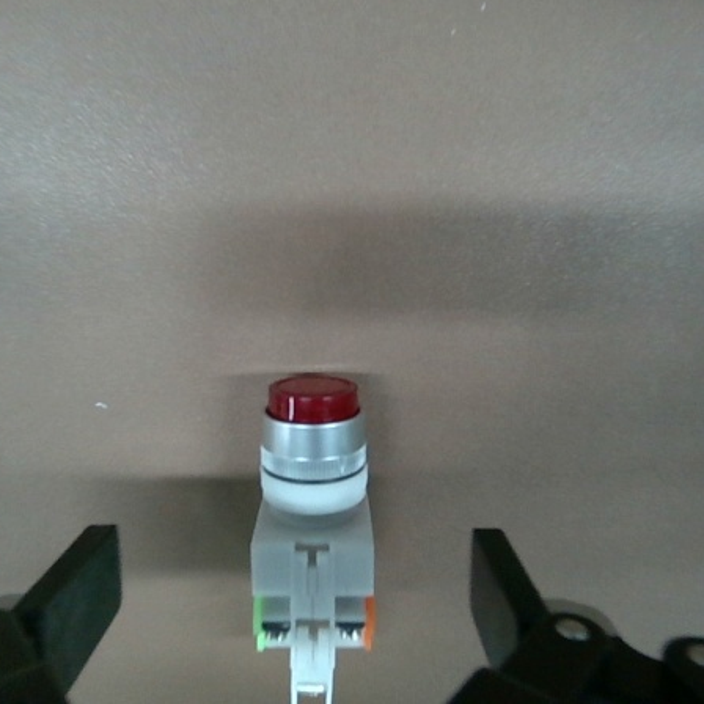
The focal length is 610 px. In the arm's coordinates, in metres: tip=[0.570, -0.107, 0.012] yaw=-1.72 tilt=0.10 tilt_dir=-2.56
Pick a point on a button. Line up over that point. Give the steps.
Button: at (313, 500)
Spot straight below the gripper: (295, 564)
Error right in the picture ≈ 0.005 m
Error up in the picture ≈ 0.023 m
Picture right, in the arm's axes = (cos(yaw), sin(yaw)) = (cos(-1.72), sin(-1.72)) = (-0.149, -0.989)
Picture up, in the arm's axes = (-sin(yaw), cos(yaw)) = (0.989, -0.149)
Move = error right · picture right + error up · picture up = 0.005 · (-0.149, -0.989) + 0.023 · (0.989, -0.149) = (0.022, -0.008) m
New position = tip + move = (0.570, -0.107) + (0.022, -0.008) = (0.592, -0.115) m
Distance to move = √(0.022² + (-0.008)²) = 0.023 m
Lined up already (within 0.02 m)? 0.023 ≥ 0.02, so no
